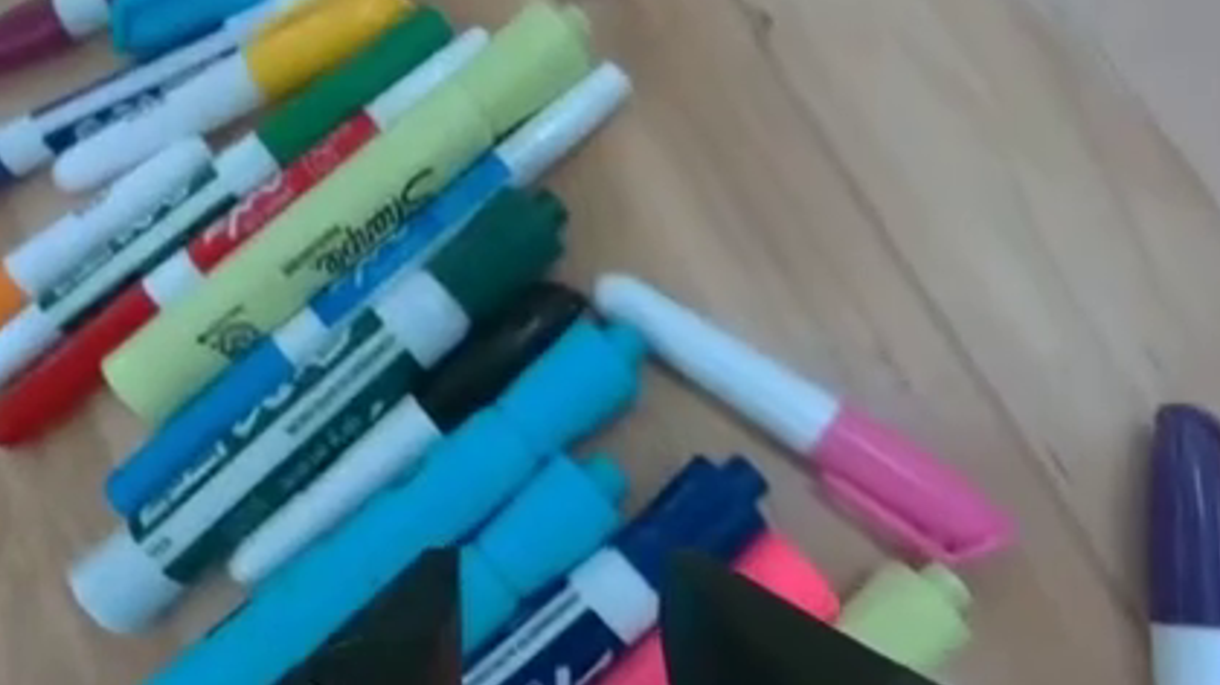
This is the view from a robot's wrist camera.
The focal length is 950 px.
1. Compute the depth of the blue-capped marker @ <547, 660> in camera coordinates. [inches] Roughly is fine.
approx. 7 in
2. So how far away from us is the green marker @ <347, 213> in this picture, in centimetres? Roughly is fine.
approx. 19 cm
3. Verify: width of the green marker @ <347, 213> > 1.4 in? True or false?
false
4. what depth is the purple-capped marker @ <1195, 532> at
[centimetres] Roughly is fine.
approx. 16 cm
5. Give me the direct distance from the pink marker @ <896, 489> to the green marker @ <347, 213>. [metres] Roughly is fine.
approx. 0.12 m
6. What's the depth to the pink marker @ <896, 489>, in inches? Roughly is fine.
approx. 7 in
